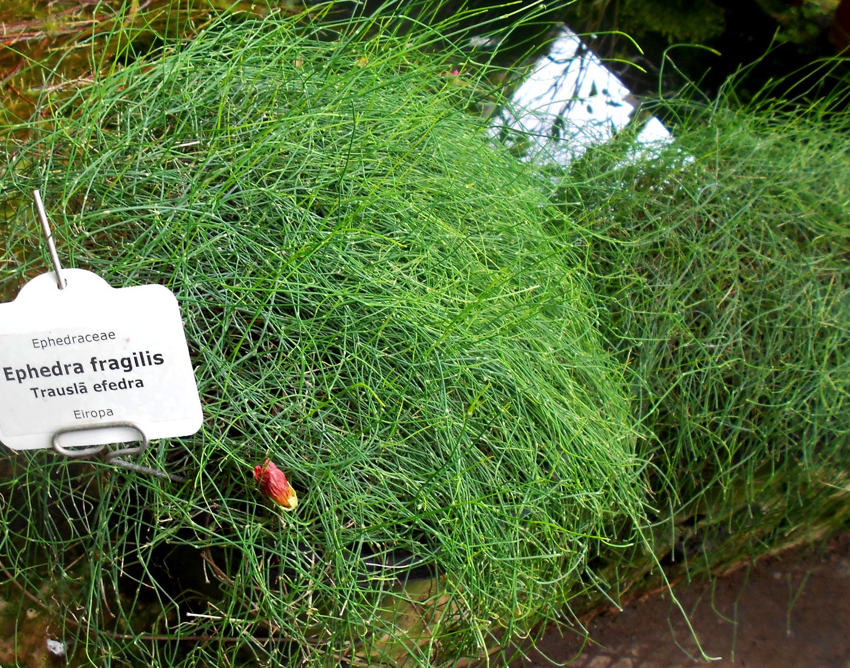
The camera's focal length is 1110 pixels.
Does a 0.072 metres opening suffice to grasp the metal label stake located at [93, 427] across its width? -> Yes
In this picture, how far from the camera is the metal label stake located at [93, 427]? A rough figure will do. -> I'd estimate 42 centimetres.
